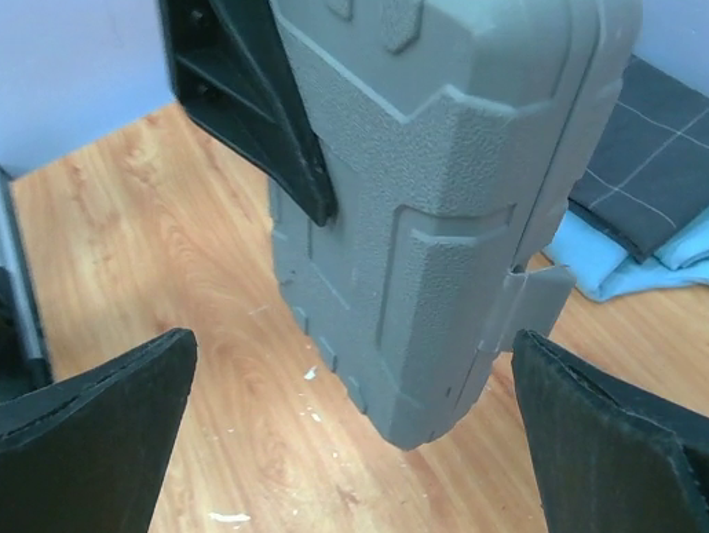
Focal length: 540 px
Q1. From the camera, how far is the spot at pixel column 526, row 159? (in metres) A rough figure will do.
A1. 0.12 metres

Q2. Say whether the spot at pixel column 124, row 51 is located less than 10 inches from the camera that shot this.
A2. No

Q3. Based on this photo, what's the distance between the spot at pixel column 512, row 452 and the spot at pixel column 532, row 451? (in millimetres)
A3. 328 millimetres

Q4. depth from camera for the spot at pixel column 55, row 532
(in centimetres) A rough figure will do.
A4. 9 centimetres

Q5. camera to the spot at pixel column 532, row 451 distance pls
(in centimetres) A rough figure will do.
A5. 13 centimetres

